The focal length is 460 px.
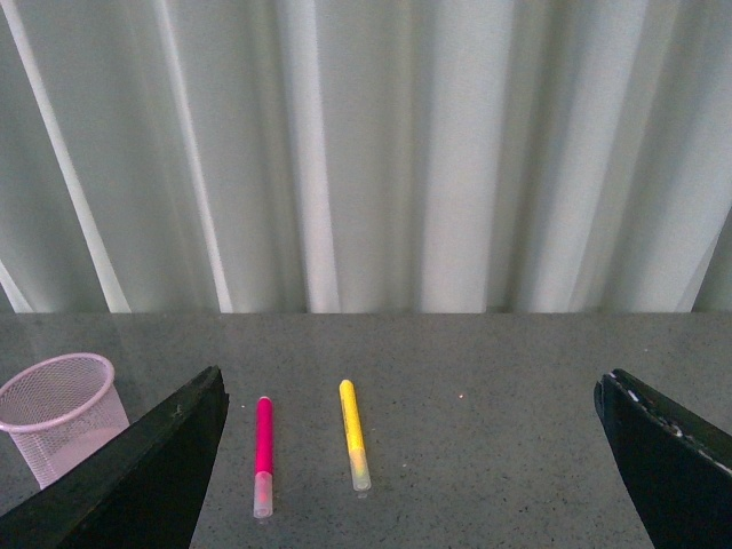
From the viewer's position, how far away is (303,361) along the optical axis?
0.563m

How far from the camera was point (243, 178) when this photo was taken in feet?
1.882

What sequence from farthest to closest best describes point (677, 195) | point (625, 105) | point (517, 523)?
point (677, 195) → point (625, 105) → point (517, 523)

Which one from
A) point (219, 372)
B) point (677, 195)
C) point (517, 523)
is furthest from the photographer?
point (677, 195)

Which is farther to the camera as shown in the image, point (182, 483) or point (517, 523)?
point (517, 523)

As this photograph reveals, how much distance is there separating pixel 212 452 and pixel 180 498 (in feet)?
0.042

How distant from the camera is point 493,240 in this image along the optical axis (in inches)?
23.58

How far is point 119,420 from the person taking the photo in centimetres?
40.0

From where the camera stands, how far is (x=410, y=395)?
0.505m

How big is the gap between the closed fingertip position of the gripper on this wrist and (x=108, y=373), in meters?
0.363

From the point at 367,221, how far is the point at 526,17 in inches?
11.40

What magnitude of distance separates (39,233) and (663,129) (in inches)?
32.87

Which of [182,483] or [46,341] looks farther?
[46,341]

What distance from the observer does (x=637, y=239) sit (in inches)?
25.01

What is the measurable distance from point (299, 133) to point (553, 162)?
311 millimetres

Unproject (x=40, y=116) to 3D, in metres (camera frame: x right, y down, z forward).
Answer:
(-0.400, -0.201, 0.553)

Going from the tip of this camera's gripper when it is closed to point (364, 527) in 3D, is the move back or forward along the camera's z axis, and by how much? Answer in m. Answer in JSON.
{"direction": "forward", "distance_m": 0.271}

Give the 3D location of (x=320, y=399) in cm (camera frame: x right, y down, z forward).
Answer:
(-5.1, 13.2, 50.2)

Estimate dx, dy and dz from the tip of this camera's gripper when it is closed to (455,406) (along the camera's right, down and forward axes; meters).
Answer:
(0.088, 0.114, 0.389)

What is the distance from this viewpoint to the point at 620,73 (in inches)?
18.70

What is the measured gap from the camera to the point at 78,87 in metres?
0.503

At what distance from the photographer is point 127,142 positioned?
56.4 centimetres

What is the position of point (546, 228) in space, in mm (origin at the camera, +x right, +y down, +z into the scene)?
(236, -68, 597)

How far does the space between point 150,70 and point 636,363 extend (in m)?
0.685

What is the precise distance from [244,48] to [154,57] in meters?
0.114

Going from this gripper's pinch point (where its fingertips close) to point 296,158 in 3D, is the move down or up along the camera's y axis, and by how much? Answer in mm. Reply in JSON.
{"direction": "up", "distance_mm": 170}

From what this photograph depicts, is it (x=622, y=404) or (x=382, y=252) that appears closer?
(x=622, y=404)
